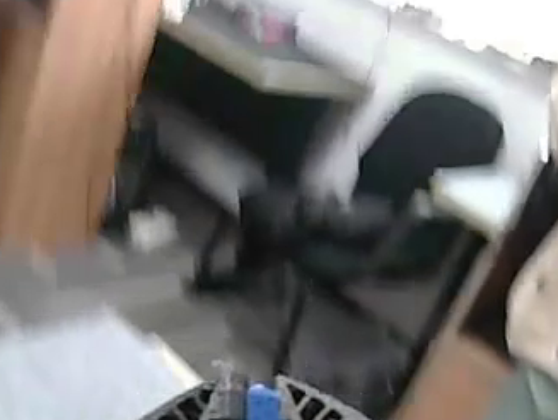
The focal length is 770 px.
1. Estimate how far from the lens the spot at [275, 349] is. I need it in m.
2.166
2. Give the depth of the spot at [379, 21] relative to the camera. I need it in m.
2.315
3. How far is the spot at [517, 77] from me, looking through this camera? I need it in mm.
2107
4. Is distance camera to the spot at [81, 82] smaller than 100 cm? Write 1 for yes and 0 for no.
0
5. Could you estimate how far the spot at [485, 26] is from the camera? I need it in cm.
215.1
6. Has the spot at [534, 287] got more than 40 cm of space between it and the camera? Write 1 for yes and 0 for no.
1
